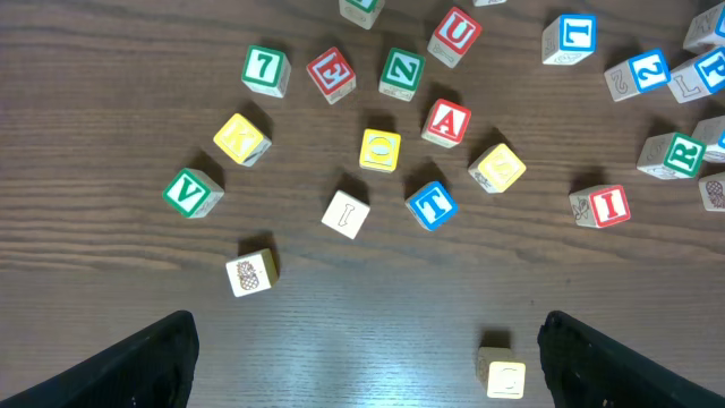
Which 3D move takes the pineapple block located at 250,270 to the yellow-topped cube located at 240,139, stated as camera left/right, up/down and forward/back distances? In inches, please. 0.3 inches left, 4.1 inches up, 0.1 inches back
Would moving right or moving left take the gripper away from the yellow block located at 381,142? left
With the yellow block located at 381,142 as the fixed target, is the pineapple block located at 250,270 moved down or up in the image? up
